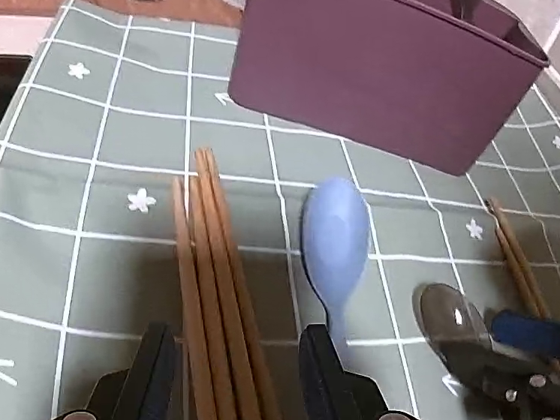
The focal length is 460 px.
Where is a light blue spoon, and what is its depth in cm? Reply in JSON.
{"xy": [334, 210], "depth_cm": 21.4}
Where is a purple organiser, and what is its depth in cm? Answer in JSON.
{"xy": [354, 44], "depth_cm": 24.1}
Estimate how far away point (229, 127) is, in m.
0.274
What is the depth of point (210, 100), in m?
0.289
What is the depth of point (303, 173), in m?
0.262
